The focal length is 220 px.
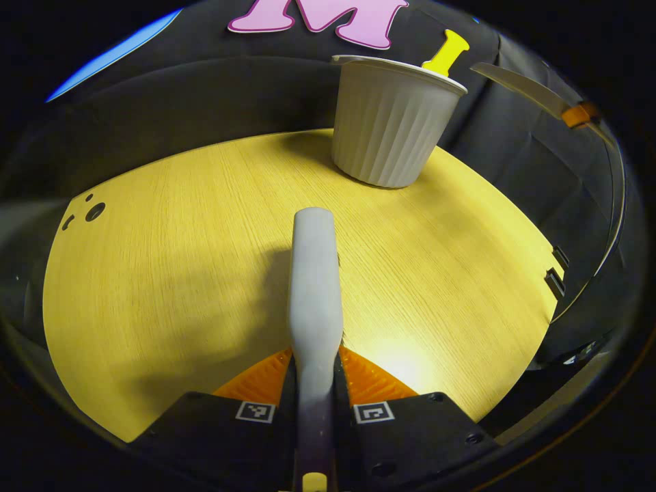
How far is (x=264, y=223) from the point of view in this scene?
0.824 ft

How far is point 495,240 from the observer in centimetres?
31.2

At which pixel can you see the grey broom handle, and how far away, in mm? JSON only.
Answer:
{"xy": [313, 272], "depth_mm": 129}

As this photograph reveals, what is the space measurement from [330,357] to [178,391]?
0.158 m

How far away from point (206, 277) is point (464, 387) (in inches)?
12.50

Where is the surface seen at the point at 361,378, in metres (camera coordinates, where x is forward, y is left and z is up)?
(0.095, -0.019, -0.079)

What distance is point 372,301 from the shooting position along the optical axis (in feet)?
0.699

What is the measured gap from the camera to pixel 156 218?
0.227m

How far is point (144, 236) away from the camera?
208 mm

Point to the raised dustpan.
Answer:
[519,86]

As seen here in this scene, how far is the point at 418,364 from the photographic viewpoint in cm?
17.6

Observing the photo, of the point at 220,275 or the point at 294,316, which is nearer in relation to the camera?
the point at 294,316

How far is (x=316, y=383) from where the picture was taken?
9.4cm

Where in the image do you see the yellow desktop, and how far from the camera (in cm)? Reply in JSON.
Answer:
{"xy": [188, 260], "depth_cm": 20.3}

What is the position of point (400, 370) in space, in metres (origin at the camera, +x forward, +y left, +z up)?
(0.171, -0.071, -0.134)

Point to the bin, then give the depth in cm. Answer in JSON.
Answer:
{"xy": [388, 124], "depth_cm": 23.4}

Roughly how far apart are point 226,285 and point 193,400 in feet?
0.493

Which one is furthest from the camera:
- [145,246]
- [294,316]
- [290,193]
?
[290,193]

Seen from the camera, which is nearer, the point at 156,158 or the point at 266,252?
the point at 266,252

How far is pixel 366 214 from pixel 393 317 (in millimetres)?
156

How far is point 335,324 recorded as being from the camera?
11.4 cm
